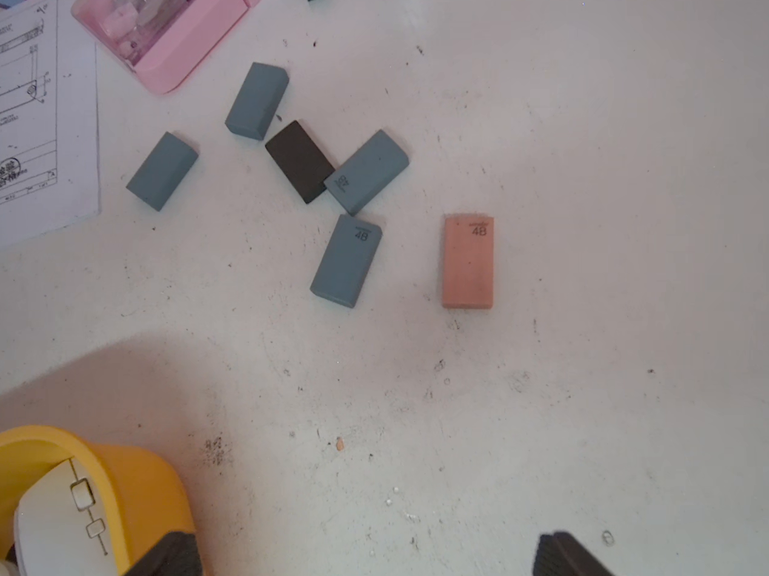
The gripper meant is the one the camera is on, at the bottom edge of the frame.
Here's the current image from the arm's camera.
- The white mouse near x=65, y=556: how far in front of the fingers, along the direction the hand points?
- 5.2 centimeters
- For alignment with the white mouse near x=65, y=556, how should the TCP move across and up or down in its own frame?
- 13.6 centimeters left, 7.4 centimeters down
